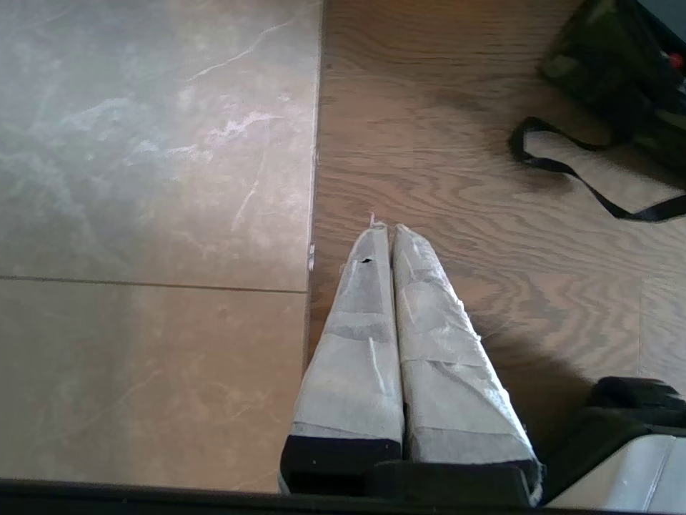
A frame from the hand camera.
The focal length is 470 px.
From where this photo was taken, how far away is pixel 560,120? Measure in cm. The z-distance from the camera to pixel 560,120 is 62.1 cm.
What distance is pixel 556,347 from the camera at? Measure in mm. The range from the camera to pixel 556,347 is 605 mm.
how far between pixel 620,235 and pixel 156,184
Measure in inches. Measured point to point, pixel 620,235 and pixel 156,184 are 24.5 in apart.
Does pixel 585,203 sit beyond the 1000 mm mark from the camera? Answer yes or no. no
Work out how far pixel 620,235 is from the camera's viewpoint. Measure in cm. Pixel 620,235 lies at roughly 61.3 cm from the camera.
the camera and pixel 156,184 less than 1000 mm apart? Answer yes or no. yes
